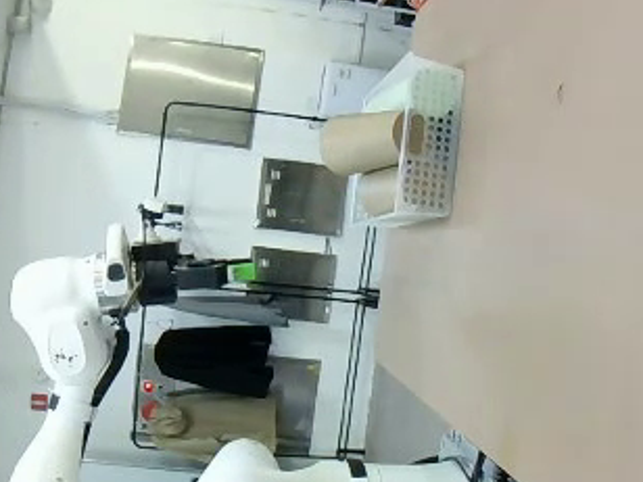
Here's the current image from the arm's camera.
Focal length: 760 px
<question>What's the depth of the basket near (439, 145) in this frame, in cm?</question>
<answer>92.9</answer>
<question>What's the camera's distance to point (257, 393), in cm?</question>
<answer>428.2</answer>
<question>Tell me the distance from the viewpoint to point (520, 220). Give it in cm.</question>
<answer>72.3</answer>
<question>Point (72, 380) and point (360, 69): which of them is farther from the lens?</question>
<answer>point (360, 69)</answer>
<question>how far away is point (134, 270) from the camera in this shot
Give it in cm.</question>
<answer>98.4</answer>
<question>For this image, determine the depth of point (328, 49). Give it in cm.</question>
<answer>435.8</answer>
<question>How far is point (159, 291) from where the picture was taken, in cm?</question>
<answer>100.3</answer>
